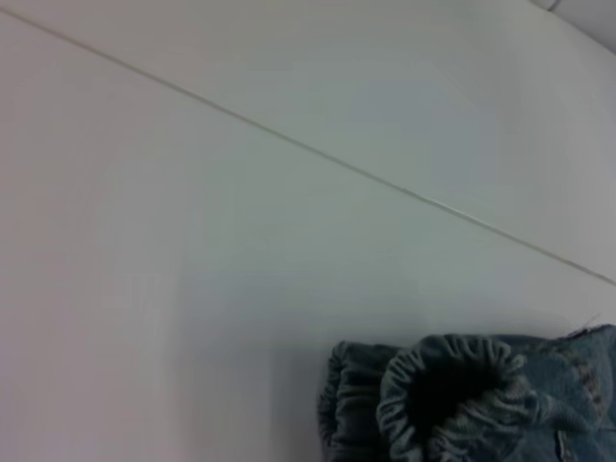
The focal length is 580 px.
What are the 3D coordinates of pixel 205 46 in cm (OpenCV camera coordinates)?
(-5.5, -10.7, 33.7)

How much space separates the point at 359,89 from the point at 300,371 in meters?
0.235

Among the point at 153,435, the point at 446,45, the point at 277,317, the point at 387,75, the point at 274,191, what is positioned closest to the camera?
the point at 153,435

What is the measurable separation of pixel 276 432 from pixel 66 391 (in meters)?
0.073

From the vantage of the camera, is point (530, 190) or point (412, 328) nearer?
point (412, 328)

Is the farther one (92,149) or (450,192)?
(450,192)

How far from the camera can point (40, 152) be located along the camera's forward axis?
9.11 inches

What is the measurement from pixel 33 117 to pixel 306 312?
13.8 centimetres

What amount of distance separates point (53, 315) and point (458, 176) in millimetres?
290

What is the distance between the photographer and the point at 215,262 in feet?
0.797

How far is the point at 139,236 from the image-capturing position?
0.231 metres

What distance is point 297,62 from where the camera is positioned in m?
0.384

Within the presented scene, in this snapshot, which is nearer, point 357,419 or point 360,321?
point 357,419

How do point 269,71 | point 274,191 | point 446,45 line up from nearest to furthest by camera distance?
1. point 274,191
2. point 269,71
3. point 446,45

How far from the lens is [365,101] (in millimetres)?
400

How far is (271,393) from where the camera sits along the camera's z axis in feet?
0.719

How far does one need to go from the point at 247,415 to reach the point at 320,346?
4.9 centimetres

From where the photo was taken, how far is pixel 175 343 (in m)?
0.210

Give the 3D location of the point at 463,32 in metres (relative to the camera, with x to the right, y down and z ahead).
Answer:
(0.165, -0.206, 0.603)

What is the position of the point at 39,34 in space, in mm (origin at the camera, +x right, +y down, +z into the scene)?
(-120, -92, 272)

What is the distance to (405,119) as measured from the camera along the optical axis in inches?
16.31

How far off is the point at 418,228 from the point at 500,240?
0.240 ft

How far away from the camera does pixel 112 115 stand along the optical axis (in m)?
0.264
